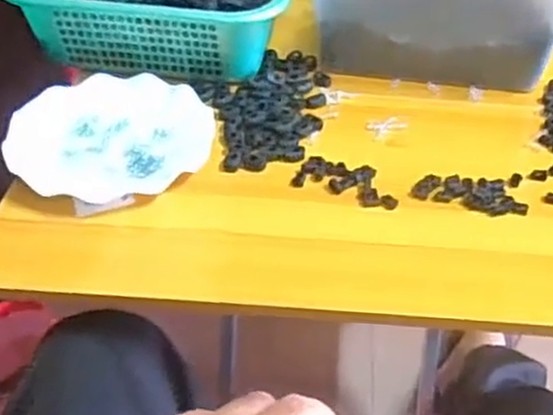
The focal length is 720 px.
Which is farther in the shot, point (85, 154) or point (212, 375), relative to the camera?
point (212, 375)

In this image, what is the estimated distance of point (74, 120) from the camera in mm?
713

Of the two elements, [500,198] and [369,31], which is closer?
[500,198]

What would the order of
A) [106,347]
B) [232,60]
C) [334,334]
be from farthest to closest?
[334,334]
[232,60]
[106,347]

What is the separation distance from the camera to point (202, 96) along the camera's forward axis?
2.453 ft

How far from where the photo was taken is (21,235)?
2.047 feet

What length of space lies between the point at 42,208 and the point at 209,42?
23.6 centimetres

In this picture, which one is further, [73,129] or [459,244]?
[73,129]

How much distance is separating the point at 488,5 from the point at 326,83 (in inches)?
7.60

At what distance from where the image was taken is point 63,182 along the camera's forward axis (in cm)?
64.7

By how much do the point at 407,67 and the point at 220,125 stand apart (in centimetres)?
22.2

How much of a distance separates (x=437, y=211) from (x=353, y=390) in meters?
0.545

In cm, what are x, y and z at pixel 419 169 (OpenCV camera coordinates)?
(13.5, -3.6, 67.2)

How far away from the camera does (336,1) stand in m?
0.759

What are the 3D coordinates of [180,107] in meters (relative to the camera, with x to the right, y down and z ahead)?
(-0.096, -0.101, 0.732)

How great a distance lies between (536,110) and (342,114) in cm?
21.0

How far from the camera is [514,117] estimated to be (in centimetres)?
73.7

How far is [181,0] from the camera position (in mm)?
806

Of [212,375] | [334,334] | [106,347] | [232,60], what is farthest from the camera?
[334,334]

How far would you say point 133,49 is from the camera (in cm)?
75.8

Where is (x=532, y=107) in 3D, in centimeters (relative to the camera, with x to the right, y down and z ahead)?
(27.5, -10.7, 74.7)

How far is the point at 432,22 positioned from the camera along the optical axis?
29.47 inches

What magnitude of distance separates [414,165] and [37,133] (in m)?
0.356
